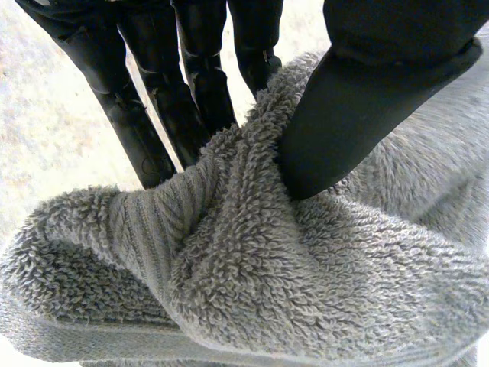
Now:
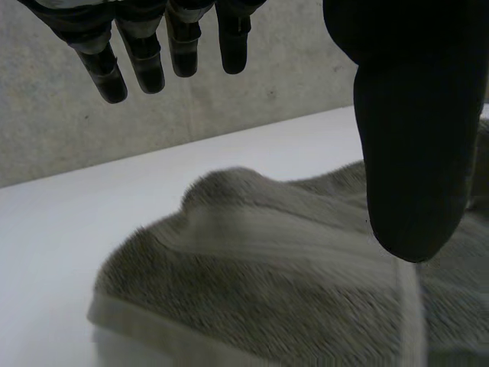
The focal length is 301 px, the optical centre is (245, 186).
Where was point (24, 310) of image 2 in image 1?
out of view
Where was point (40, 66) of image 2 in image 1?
[35, 159]
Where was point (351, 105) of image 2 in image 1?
hidden
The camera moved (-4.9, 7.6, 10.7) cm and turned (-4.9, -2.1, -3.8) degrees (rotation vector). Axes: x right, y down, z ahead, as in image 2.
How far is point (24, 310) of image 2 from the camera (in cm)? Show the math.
Match in image 1: out of view, so can't triangulate
Depth by eye ≈ 28.7 cm
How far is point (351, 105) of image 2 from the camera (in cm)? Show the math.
Match in image 1: hidden, so can't triangulate
Depth by eye ≈ 85.9 cm
